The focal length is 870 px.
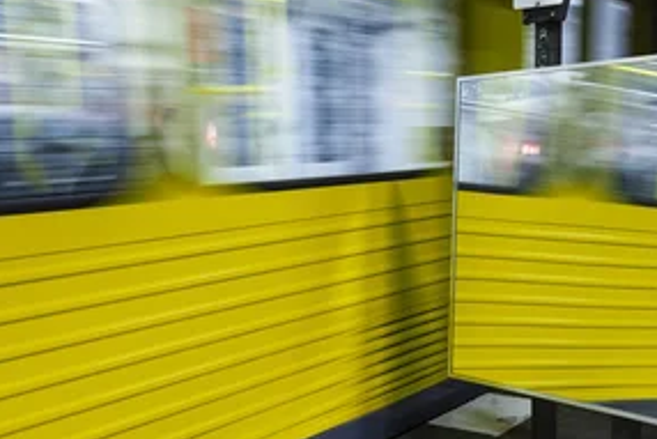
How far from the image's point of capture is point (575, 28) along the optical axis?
194 inches

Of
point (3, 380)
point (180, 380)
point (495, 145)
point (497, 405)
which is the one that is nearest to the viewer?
point (3, 380)

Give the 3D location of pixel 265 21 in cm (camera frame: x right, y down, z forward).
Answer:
(-23, -71, 320)

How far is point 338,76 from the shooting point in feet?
11.6

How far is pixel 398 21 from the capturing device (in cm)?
383

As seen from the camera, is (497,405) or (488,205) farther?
(497,405)

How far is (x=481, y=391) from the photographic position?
4.60 m

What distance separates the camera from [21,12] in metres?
2.41

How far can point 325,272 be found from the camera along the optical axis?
3.51m

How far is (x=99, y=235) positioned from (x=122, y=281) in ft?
0.56

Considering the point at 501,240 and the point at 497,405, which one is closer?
the point at 501,240

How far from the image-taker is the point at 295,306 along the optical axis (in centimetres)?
338

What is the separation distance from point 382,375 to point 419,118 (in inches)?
46.3

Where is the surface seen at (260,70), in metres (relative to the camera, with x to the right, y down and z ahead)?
(-0.24, -0.53, 3.17)

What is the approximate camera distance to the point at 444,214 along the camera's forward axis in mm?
4179

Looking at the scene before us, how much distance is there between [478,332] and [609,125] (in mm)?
1006

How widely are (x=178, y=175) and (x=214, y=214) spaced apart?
0.22 meters

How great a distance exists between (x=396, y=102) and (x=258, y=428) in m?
1.54

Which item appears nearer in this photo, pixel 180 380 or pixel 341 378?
pixel 180 380

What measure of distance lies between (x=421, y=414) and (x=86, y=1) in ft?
8.22

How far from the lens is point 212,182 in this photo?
2969 mm

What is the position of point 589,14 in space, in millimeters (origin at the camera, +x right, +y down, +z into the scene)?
(1487, -1158, 5017)

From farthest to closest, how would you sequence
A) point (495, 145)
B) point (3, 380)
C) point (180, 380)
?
point (495, 145) → point (180, 380) → point (3, 380)
